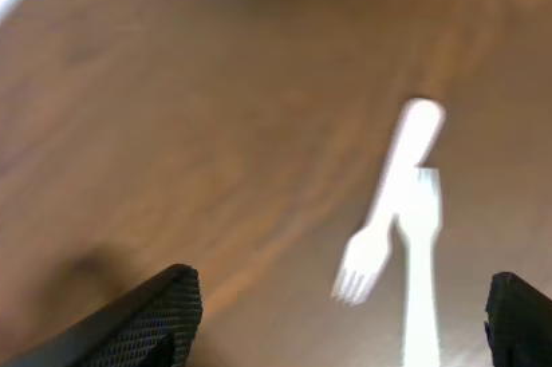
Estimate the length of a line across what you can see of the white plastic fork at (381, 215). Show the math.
True size: about 16.6 cm
Edge pixels: (347, 301), (429, 99)
Size in pixels = sqrt((429 - 347)^2 + (301 - 99)^2) = 218 px
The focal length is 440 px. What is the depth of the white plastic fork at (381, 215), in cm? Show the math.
Distance = focal length * true size / size in pixels = 440 * 16.6 / 218 = 33.5 cm
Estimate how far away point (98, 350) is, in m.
0.063
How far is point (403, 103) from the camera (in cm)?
33.4
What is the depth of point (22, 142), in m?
0.394
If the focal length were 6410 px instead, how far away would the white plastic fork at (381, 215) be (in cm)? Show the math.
Distance = focal length * true size / size in pixels = 6410 * 16.6 / 218 = 488.1 cm
